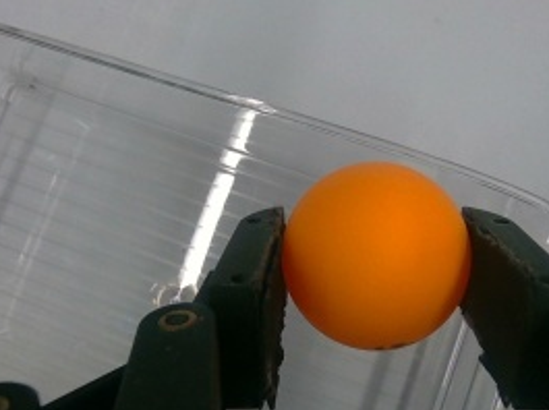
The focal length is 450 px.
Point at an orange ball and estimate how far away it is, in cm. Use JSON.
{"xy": [378, 245], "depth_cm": 7.0}
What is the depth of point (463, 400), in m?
0.200
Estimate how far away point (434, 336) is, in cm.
20.2
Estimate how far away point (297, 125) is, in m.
0.220
